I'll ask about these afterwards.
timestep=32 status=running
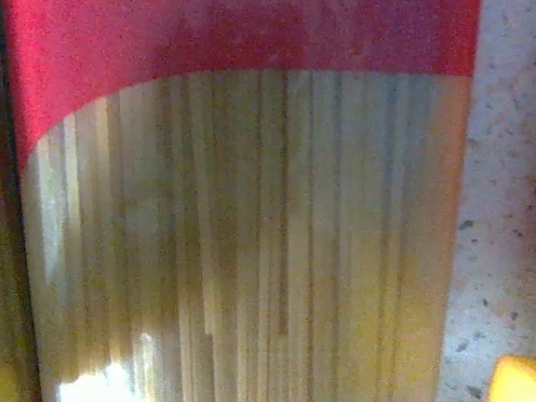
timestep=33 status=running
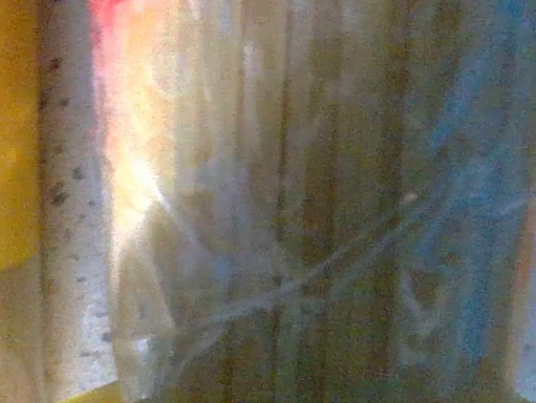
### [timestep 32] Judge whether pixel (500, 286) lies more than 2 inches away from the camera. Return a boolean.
true

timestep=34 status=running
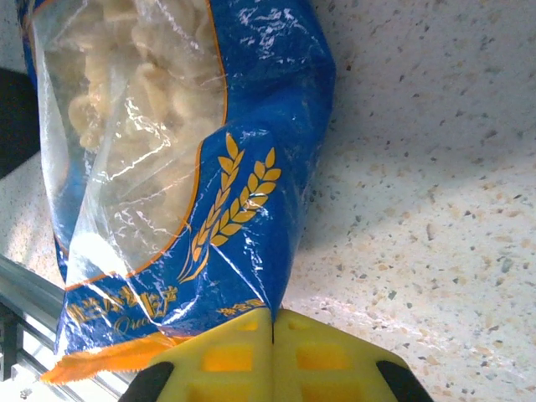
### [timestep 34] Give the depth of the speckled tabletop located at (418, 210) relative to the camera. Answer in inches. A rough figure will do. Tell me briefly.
About 5 inches.

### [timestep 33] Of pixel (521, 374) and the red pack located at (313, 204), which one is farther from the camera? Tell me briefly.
I'd go with pixel (521, 374).

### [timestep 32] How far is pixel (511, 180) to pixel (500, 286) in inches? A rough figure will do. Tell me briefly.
Somewhere around 1 inch.

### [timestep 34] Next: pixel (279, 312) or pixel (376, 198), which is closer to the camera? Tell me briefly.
Pixel (279, 312).

